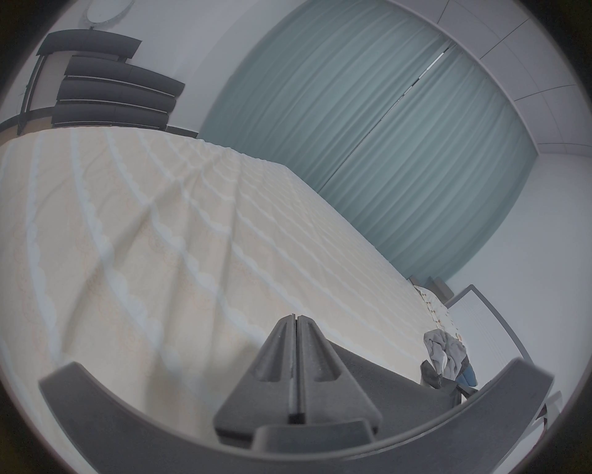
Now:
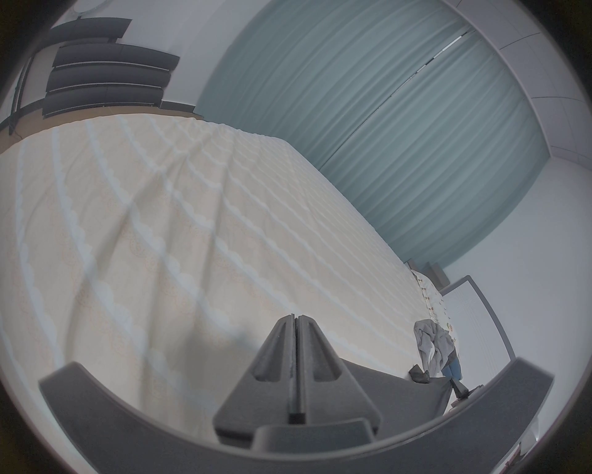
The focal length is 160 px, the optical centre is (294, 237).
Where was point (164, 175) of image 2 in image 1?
[182, 184]
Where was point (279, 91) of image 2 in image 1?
[278, 120]
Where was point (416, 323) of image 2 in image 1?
[426, 334]
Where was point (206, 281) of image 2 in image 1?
[224, 281]
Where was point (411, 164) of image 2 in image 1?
[404, 182]
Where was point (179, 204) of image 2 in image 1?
[196, 210]
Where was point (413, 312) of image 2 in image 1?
[420, 324]
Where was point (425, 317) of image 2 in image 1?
[433, 328]
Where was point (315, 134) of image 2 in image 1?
[313, 159]
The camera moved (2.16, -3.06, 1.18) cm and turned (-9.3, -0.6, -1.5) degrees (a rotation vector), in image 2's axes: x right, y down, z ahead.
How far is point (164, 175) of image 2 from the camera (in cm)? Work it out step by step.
Same point in image 1: (182, 184)
Lens distortion: too large to triangulate
Estimated depth ≈ 20.1 cm
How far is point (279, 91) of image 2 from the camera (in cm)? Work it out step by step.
Same point in image 1: (278, 120)
Lens distortion: too large to triangulate
Estimated depth ≈ 112.8 cm
